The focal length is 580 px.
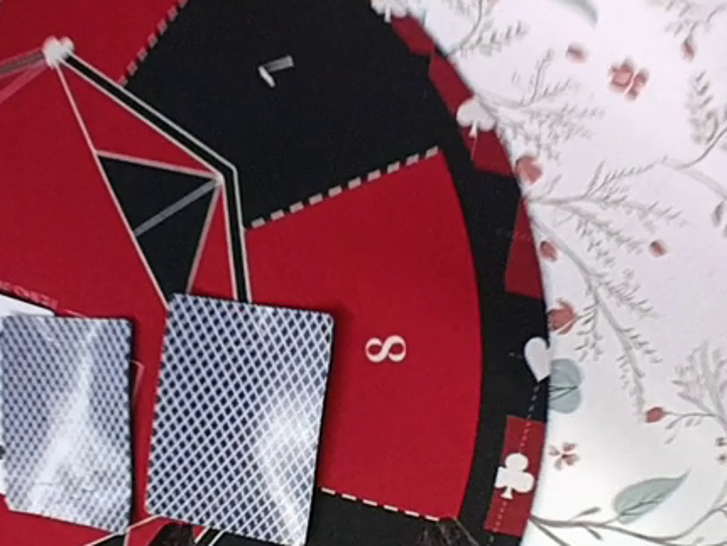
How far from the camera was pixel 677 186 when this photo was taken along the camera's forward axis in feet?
0.662

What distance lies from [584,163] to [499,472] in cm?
11.7

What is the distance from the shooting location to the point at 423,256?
8.01 inches

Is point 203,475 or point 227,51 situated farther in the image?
point 227,51

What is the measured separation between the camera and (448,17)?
217 mm

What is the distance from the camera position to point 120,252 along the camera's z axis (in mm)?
212

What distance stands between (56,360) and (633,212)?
23.3 centimetres

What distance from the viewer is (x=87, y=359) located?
20.7 centimetres

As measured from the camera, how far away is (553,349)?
19.8 cm

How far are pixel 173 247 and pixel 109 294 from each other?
0.033m

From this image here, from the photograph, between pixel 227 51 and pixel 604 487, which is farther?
pixel 227 51

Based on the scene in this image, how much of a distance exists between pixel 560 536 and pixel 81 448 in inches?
7.29

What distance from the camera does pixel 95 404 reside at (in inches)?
8.01

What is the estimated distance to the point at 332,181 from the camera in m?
0.209

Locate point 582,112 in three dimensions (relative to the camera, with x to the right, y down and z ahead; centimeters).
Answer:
(8.6, -6.1, 20.8)

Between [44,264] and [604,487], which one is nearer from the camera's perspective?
[604,487]

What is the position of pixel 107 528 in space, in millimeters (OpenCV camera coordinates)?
(-97, 101, 194)

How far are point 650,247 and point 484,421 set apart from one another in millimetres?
89

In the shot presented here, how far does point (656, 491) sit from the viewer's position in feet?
0.616

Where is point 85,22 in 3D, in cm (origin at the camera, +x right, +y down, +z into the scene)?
(-12.8, -11.7, 22.9)

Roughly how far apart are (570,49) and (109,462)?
0.244 metres
